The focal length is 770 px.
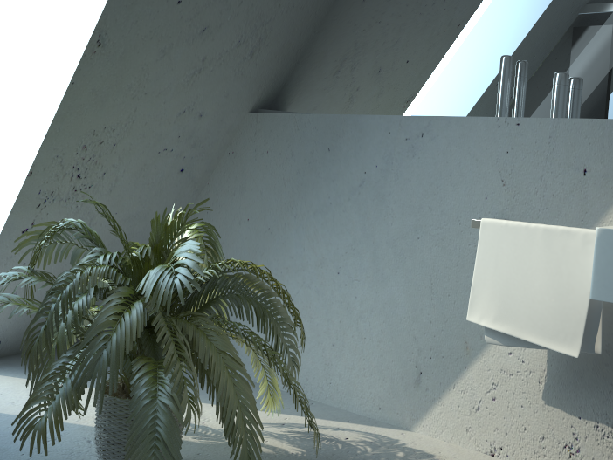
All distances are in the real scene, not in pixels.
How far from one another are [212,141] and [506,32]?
1404mm

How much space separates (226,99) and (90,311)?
1.18m

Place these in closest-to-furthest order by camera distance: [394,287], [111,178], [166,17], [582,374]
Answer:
1. [582,374]
2. [166,17]
3. [394,287]
4. [111,178]

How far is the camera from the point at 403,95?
3.14m

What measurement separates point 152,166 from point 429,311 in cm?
137

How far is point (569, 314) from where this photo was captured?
239 cm

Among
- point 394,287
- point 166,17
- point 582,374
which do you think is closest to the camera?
point 582,374

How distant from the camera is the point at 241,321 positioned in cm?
362

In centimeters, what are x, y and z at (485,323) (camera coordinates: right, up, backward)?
(60, -31, -257)

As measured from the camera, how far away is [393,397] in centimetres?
308

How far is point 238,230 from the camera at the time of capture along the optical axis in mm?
3611

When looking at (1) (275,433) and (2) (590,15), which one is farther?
(1) (275,433)

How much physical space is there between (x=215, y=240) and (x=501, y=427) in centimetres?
122

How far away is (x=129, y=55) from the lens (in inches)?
114

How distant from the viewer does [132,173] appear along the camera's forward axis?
3.38 metres

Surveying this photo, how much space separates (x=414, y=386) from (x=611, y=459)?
775mm

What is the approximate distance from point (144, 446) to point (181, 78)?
168cm

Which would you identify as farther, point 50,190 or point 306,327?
point 306,327

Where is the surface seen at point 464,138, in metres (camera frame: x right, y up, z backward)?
(0.58, 0.34, -2.84)

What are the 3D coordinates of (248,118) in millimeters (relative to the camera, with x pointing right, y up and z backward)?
(-266, 513, -3553)

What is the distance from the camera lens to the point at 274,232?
11.4 feet

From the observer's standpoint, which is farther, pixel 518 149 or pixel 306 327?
pixel 306 327

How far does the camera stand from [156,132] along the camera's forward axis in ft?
10.8
